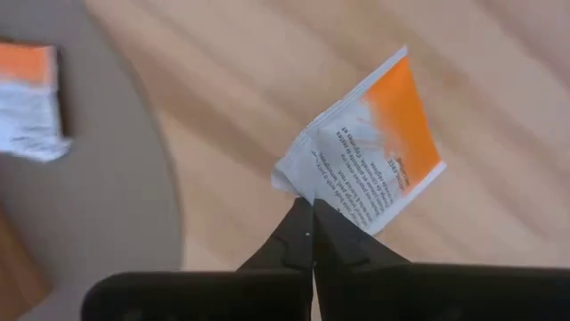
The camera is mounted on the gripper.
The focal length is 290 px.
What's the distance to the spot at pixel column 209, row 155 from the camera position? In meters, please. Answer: about 0.179 metres
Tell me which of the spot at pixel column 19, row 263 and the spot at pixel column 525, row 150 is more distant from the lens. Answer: the spot at pixel column 19, row 263
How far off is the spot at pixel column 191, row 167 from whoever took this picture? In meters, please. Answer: about 0.185 metres
